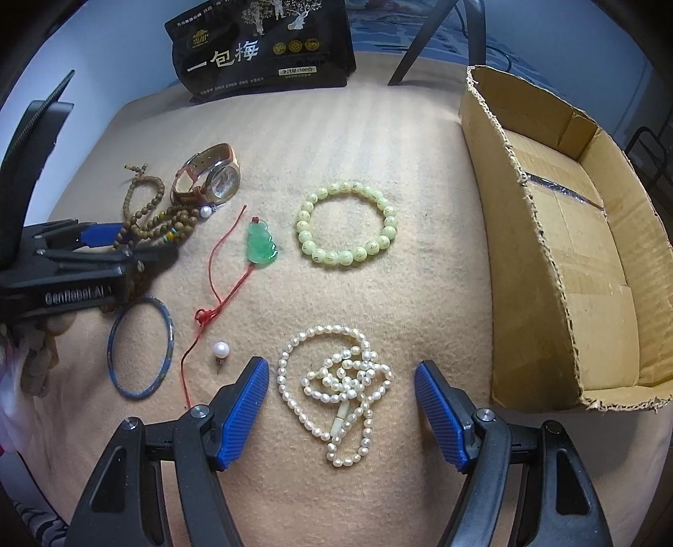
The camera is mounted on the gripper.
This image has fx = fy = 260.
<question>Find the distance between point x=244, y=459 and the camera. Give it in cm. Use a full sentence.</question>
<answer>Point x=244, y=459 appears at a camera distance of 10.4 centimeters.</answer>
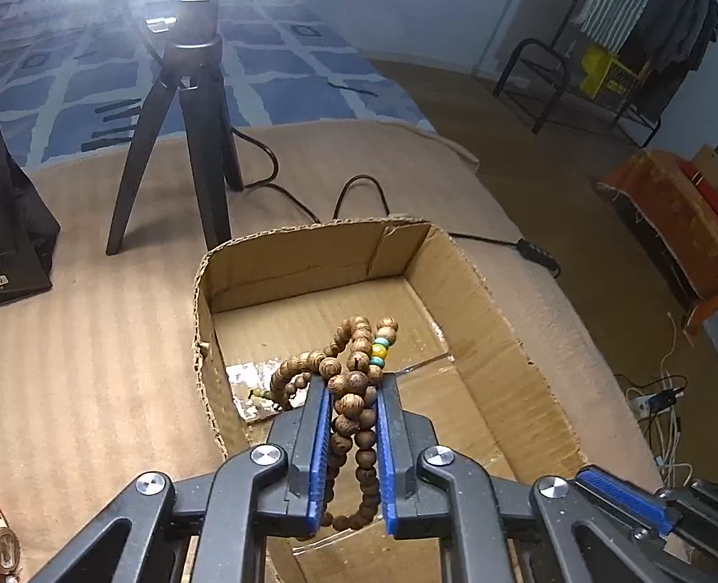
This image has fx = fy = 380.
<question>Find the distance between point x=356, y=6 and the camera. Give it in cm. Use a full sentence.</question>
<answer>Point x=356, y=6 appears at a camera distance of 125.2 centimeters.</answer>
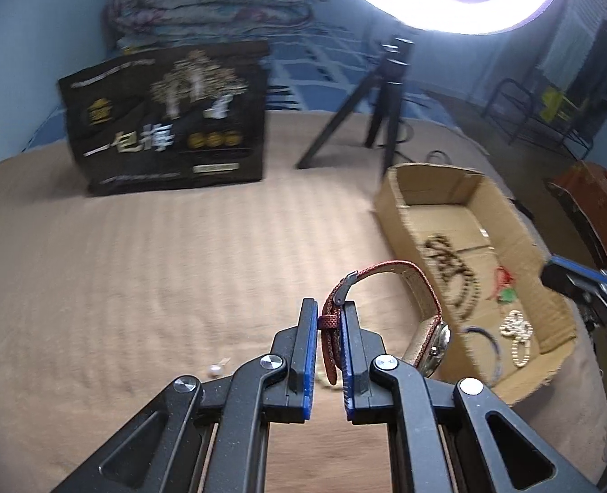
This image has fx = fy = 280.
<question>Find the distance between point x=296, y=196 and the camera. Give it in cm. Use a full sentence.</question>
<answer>Point x=296, y=196 appears at a camera distance of 32.0 centimeters.</answer>
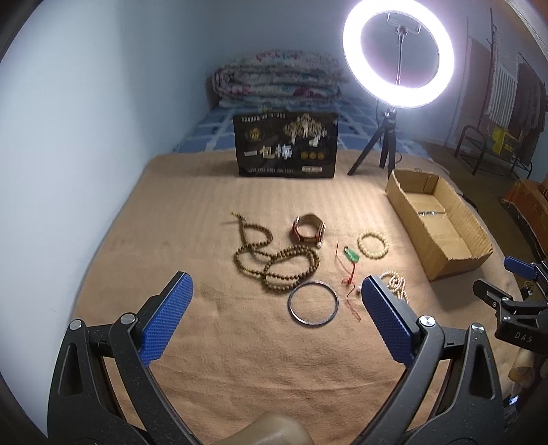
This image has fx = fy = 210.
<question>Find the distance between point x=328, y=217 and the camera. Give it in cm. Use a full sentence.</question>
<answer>Point x=328, y=217 appears at a camera distance of 40.2 centimeters.</answer>
